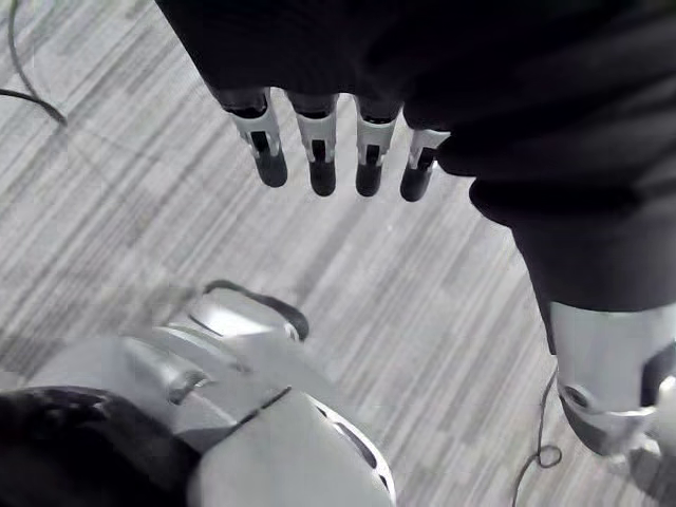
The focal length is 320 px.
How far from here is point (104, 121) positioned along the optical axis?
494mm

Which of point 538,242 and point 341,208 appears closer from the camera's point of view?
point 538,242

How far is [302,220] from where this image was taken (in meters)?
0.545

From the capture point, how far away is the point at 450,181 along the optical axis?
24.43 inches

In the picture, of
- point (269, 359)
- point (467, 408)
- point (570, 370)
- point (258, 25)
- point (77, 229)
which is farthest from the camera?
point (467, 408)

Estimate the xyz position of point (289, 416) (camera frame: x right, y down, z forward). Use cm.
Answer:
(-3.1, 8.4, 17.5)

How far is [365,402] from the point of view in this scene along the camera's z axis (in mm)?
589

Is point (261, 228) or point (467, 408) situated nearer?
point (261, 228)

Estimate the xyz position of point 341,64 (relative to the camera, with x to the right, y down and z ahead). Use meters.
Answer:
(-0.001, -0.044, 0.070)

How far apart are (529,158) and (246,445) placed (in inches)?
6.33

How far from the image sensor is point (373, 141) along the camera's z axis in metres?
0.150

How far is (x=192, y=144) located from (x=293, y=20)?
517mm

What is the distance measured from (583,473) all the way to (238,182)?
0.984 meters

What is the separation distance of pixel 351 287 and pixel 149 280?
323 millimetres

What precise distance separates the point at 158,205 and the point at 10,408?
0.433m

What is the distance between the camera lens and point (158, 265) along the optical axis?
0.496 m

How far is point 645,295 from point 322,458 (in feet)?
0.506

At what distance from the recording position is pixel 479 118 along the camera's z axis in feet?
0.211

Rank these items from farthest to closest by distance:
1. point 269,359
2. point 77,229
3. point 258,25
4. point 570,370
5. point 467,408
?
point 467,408 > point 77,229 > point 269,359 > point 570,370 > point 258,25

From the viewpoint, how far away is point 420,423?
24.56 inches

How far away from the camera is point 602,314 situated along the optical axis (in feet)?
0.271

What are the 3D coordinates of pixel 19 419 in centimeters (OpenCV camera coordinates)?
(-12.1, 5.8, 11.6)

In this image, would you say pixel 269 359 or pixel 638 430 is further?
pixel 269 359
